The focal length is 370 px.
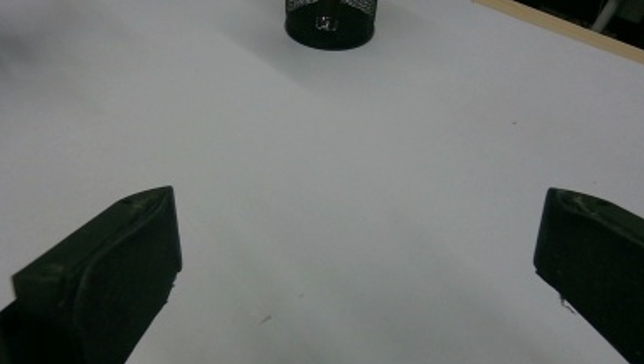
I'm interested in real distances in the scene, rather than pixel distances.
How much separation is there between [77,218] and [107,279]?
166mm

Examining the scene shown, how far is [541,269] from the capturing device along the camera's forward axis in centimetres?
8.9

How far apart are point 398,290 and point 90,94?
0.25 meters

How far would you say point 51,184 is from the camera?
211 millimetres

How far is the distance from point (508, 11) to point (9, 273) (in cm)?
51.1

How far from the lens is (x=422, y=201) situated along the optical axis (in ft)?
0.70

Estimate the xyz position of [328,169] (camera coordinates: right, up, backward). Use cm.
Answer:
(0.4, 0.8, -22.8)

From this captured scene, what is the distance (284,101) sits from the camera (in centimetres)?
27.0

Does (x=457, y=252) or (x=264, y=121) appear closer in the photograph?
(x=457, y=252)

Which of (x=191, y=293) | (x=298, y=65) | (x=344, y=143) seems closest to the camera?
(x=191, y=293)

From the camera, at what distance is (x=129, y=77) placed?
0.28 metres

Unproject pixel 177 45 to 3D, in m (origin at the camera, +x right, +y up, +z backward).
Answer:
(-0.123, 0.117, -0.314)

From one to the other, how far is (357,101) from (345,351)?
0.18 meters

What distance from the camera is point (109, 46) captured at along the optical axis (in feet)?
1.01

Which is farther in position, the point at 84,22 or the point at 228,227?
the point at 84,22

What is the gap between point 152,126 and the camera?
246 millimetres

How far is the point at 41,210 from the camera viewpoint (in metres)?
0.20

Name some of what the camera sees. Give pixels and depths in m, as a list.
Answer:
- cup (332, 7): 0.290 m
